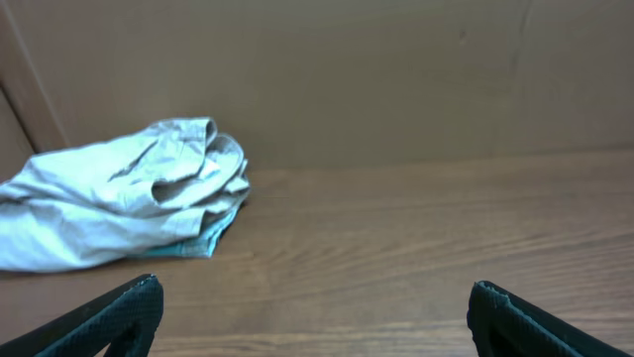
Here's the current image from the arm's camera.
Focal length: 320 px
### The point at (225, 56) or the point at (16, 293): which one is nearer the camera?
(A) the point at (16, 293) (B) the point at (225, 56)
A

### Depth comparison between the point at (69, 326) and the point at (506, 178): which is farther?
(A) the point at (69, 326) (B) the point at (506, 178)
B

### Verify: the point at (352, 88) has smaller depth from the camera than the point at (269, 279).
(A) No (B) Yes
A

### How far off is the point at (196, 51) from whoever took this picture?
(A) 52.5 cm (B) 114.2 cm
A

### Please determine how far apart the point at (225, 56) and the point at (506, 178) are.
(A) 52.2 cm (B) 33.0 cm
A

